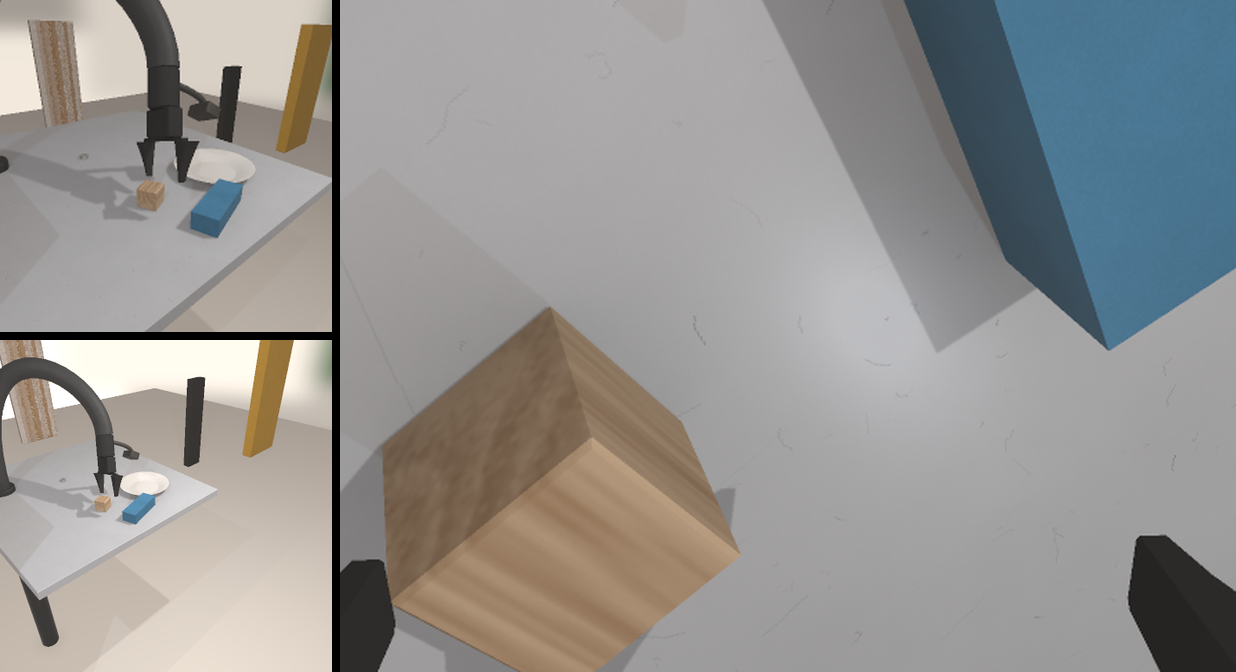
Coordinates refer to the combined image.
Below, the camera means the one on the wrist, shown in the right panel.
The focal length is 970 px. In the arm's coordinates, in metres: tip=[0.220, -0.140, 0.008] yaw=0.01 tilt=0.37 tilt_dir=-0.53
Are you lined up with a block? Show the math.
Block: pixel (1123, 91)
Spot straight below the gripper: (655, 343)
Offset right in the image ~ 0.072 m
Offset up in the image ~ 0.055 m
Image right, in the arm's axes = (cos(yaw), sin(yaw)) = (cos(0.01), sin(0.01)) = (1.000, 0.010)
Image up, in the arm's axes = (-sin(yaw), cos(yaw)) = (-0.010, 1.000)
Move = offset right * image right + offset up * image up = 0.072 * (1.000, 0.010) + 0.055 * (-0.010, 1.000) = (0.071, 0.056) m
New position = tip + move = (0.220, -0.140) + (0.071, 0.056) = (0.291, -0.084) m
Distance to move = sqrt(0.071**2 + 0.056**2) = 0.090 m
Lined up (within 0.02 m)? 0.090 >= 0.02, so no
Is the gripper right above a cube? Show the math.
Cube: pixel (548, 508)
Spot straight below the gripper: (655, 343)
Offset right in the image ~ -0.027 m
Offset up in the image ~ 0.003 m
Image right, in the arm's axes = (cos(yaw), sin(yaw)) = (cos(0.01), sin(0.01)) = (1.000, 0.010)
Image up, in the arm's axes = (-sin(yaw), cos(yaw)) = (-0.010, 1.000)
Move = offset right * image right + offset up * image up = -0.027 * (1.000, 0.010) + 0.003 * (-0.010, 1.000) = (-0.027, 0.003) m
New position = tip + move = (0.220, -0.140) + (-0.027, 0.003) = (0.193, -0.137) m
Distance to move = sqrt((-0.027)**2 + 0.003**2) = 0.027 m
Lined up (within 0.02 m)? 0.027 >= 0.02, so no
